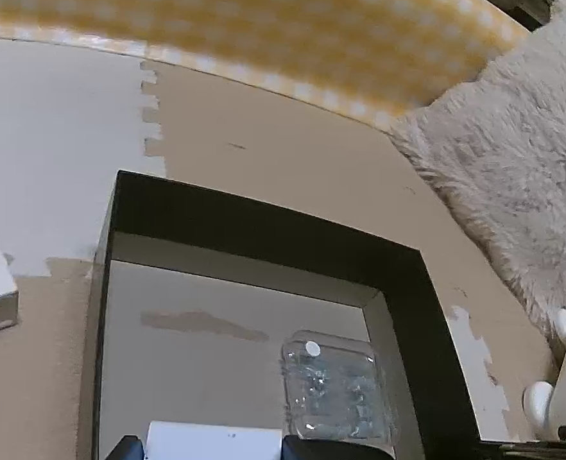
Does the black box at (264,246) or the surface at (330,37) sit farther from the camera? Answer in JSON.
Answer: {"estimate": "surface at (330,37)"}
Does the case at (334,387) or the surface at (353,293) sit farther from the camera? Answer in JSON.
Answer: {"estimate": "surface at (353,293)"}
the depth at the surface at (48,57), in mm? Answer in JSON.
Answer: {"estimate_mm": 399}
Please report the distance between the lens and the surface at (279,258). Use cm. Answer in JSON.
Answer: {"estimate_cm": 29.3}
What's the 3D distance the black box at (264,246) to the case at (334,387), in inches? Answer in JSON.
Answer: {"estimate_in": 3.7}
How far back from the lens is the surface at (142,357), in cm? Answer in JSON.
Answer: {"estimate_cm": 23.5}
